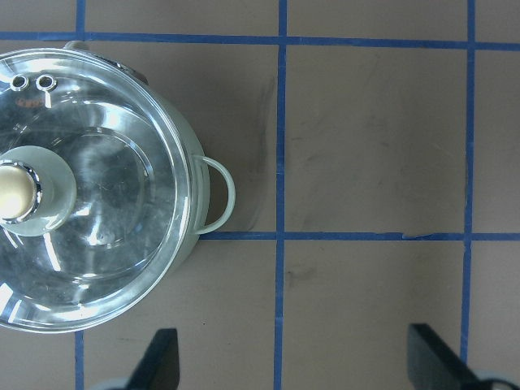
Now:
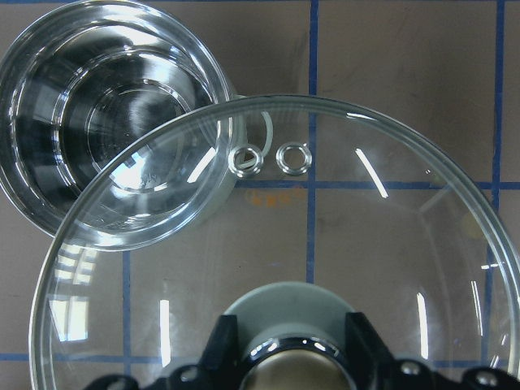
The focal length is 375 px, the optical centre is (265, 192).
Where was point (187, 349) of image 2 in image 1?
out of view
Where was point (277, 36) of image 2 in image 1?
[243, 81]
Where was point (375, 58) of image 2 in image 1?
[345, 105]
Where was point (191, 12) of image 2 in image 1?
[150, 54]
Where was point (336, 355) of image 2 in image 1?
moved
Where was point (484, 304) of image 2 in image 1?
hidden
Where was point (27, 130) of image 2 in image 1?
out of view
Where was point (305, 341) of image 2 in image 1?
out of view
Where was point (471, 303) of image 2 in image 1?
hidden
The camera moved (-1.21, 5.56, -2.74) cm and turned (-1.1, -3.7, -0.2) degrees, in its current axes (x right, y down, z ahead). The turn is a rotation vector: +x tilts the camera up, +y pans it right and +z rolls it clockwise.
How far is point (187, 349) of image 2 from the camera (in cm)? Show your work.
Match in image 1: out of view, so can't triangulate
Depth by eye ~ 43.3 cm
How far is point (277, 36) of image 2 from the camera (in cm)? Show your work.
Match in image 1: (243, 81)
Lens distortion: small
Without the rotation = (243, 81) rotated by (1.1, 3.7, 0.2) degrees = (268, 73)
Shift in y = 73 - 36 = 37 px
Pixels from centre = 73 - 192 = -119 px
Depth = (focal length * move down - pixels from centre * move ahead) / shift = (375 * 5.56 - (-119) * (-2.74)) / 37 = (2085 - 326.06) / 37 = 1758.94 / 37 = 47.5 cm
